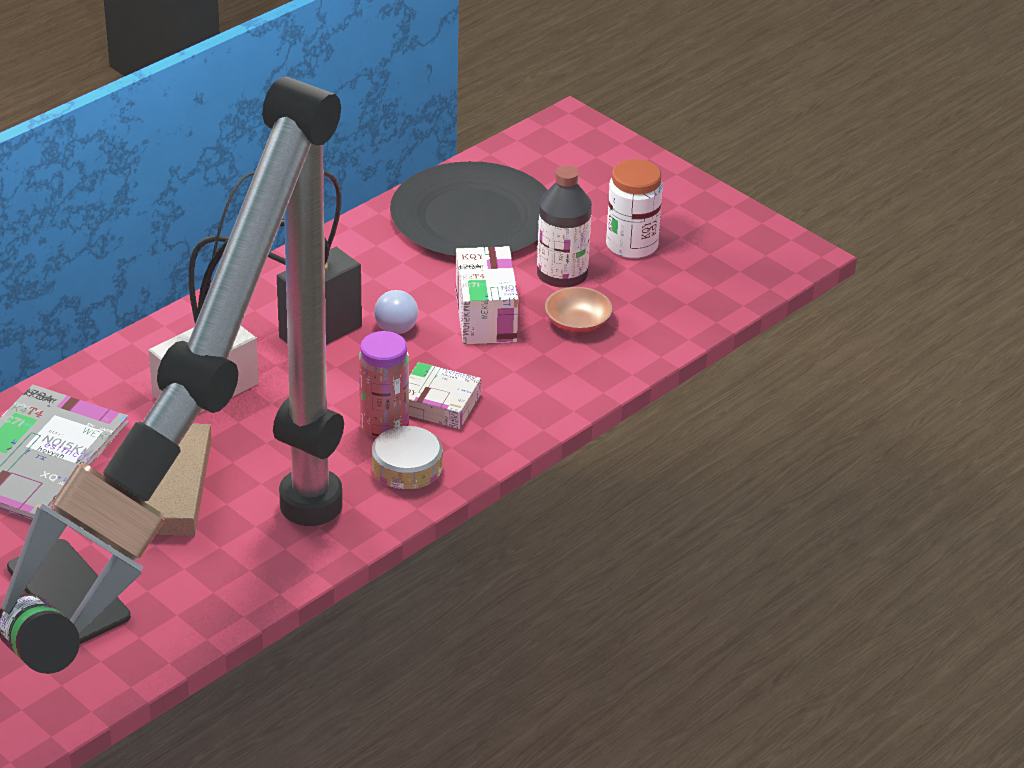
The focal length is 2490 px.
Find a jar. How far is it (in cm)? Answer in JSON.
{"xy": [634, 209], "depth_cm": 328.4}
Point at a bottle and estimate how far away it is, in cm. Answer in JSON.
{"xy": [39, 634], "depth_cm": 241.7}
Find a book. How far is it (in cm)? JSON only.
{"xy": [49, 445], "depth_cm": 299.9}
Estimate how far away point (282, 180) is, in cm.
256.0
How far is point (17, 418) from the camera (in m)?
3.036
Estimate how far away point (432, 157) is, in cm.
390.0
